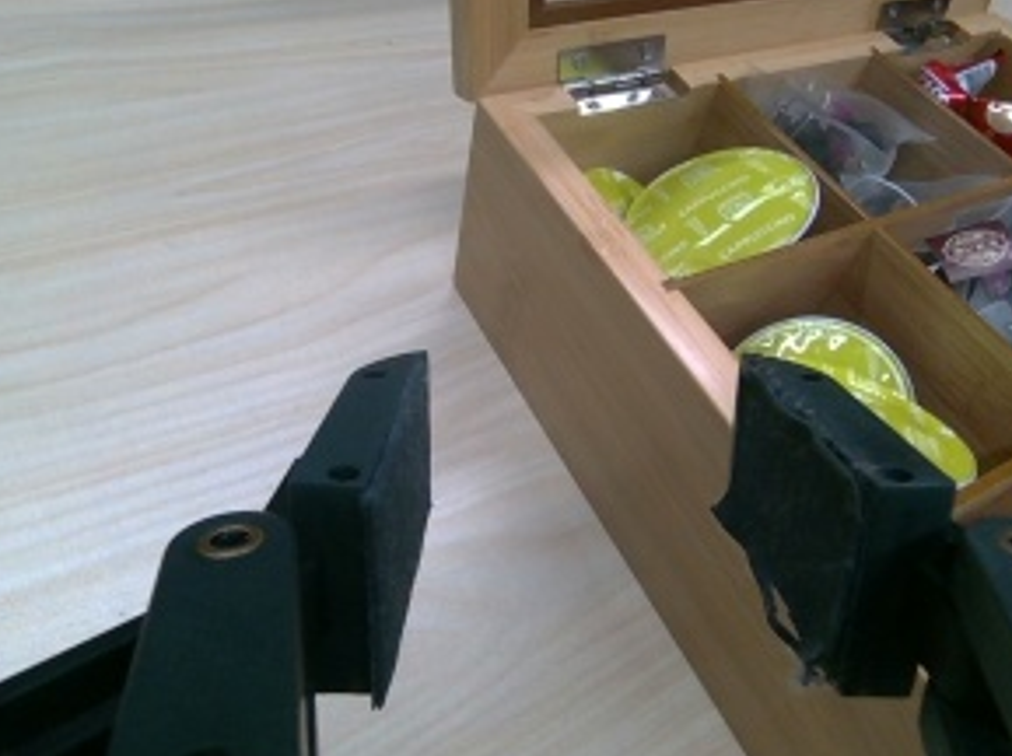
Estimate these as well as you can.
The width across the hinge at column 618, row 75 works out to 19 mm.
Seen from the camera, the hinge at column 618, row 75 lies at a depth of 227 mm.
